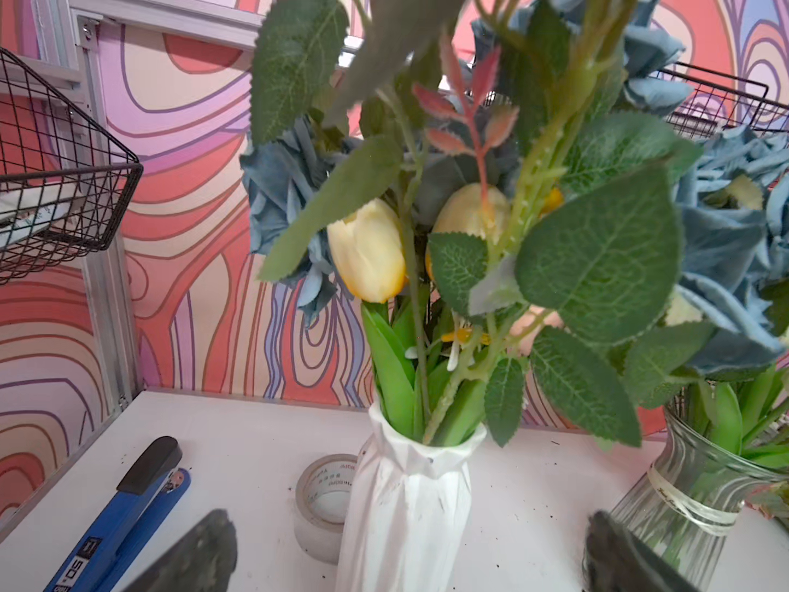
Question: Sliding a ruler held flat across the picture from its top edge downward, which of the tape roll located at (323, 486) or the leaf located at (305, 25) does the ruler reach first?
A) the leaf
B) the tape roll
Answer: A) the leaf

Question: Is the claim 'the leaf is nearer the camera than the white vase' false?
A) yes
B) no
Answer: B) no

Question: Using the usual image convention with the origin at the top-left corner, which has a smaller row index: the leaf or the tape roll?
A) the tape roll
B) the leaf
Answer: B) the leaf

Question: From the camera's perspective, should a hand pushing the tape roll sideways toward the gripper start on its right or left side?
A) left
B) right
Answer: A) left

